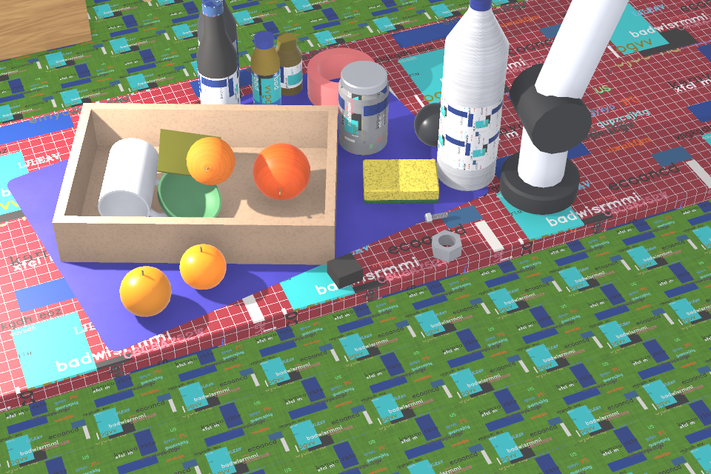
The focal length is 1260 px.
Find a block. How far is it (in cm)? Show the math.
Pixel: (344, 270)
Endpoints: (330, 276), (359, 265)
Span in pixels = sqrt((359 - 330)^2 + (276 - 265)^2) = 31 px
Physical span ≈ 4.2 cm
Depth = focal length * physical span / span in pixels = 1260 * 4.2 / 31 = 170.7 cm
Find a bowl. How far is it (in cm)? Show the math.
Pixel: (187, 197)
Endpoints: (158, 194), (220, 196)
Span in pixels = sqrt((220 - 158)^2 + (196 - 194)^2) = 62 px
Physical span ≈ 8.9 cm
Depth = focal length * physical span / span in pixels = 1260 * 8.9 / 62 = 180.9 cm
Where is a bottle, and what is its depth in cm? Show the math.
Pixel: (472, 99)
Endpoints: (441, 92), (503, 97)
Span in pixels = sqrt((503 - 441)^2 + (97 - 92)^2) = 62 px
Physical span ≈ 8.7 cm
Depth = focal length * physical span / span in pixels = 1260 * 8.7 / 62 = 176.8 cm
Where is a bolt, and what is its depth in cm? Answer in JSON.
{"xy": [435, 216], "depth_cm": 181.2}
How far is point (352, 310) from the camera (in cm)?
253.5
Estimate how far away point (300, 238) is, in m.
1.718
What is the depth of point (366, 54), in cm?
202.5
